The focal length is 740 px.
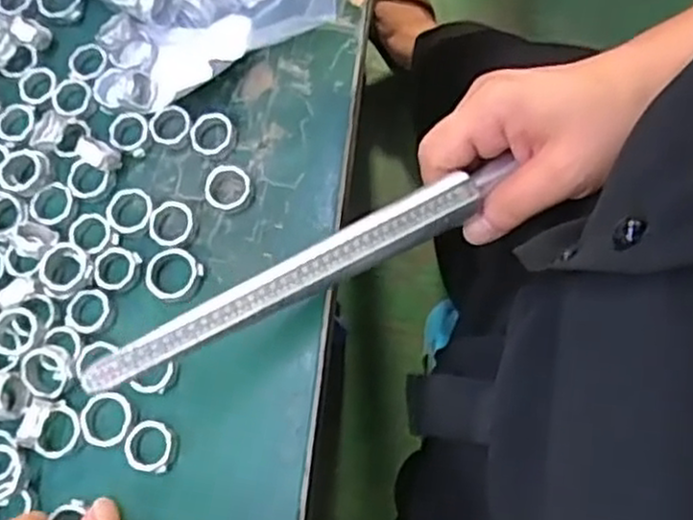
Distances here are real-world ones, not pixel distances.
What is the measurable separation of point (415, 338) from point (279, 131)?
702 millimetres

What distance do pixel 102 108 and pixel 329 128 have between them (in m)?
0.116

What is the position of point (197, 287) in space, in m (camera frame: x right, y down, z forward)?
(-0.068, 0.012, 0.338)

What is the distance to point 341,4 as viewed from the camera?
374 mm

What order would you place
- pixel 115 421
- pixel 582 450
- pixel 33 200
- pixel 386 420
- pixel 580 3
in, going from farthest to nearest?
pixel 580 3 → pixel 386 420 → pixel 33 200 → pixel 115 421 → pixel 582 450

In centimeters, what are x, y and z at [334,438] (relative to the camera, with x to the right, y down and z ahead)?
(-1.6, 24.0, 99.0)

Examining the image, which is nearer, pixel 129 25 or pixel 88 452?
pixel 88 452

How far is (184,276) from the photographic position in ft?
1.129

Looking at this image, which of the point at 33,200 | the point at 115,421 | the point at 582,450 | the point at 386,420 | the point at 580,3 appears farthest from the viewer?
the point at 580,3

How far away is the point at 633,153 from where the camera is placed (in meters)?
0.265

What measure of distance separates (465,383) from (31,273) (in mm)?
210

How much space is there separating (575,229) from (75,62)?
25.7 centimetres

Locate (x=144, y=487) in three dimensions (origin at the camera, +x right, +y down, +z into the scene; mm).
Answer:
(-86, 97, 315)

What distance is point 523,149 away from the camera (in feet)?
1.094

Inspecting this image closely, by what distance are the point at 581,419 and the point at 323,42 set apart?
0.221 metres

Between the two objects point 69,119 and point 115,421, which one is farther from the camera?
point 69,119

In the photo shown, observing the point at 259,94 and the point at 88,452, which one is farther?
the point at 259,94

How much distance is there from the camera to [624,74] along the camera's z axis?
32.2cm

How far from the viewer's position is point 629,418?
0.706ft

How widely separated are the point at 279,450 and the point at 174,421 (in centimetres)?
4.9

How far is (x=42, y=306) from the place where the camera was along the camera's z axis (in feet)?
1.117

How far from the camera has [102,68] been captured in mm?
370

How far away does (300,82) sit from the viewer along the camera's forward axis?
1.187 feet
